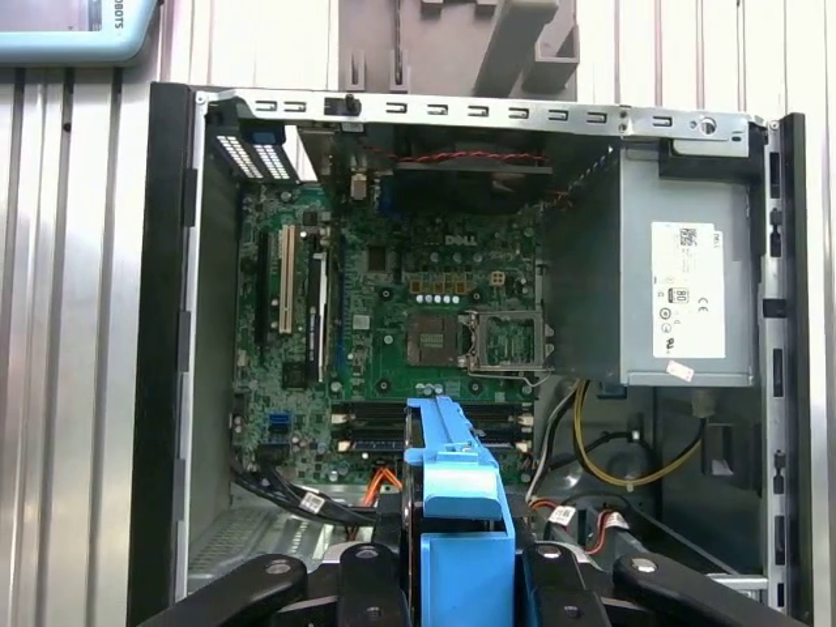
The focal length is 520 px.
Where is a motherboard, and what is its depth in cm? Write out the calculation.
Location: (372, 306)
Edge pixels: (236, 326), (547, 338)
Span in the image = √((547 - 236)² + (338 - 326)²) = 311 px
Physical span ≈ 24.7 cm
Depth = focal length · physical span / span in the image = 520 · 24.7 / 311 = 41.3 cm
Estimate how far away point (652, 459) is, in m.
0.439
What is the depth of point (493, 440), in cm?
41.6
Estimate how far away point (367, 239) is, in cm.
42.8
